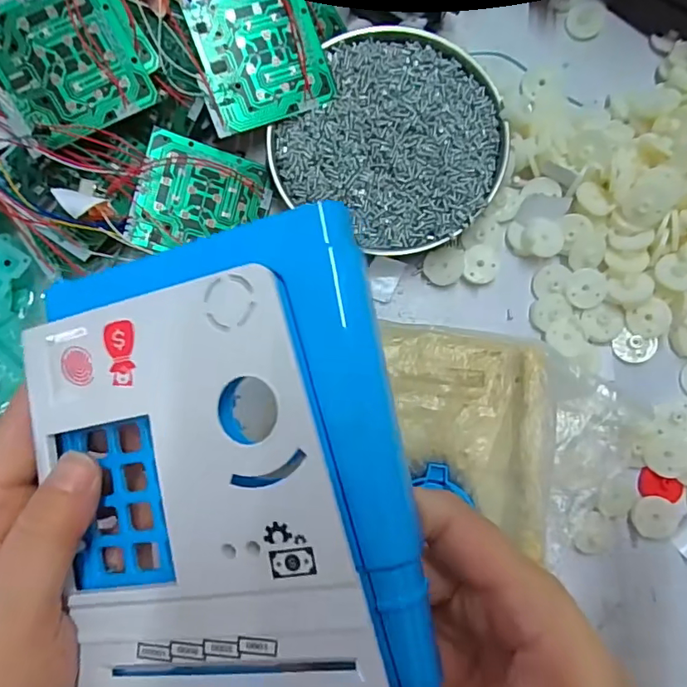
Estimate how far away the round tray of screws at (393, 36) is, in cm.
29.4
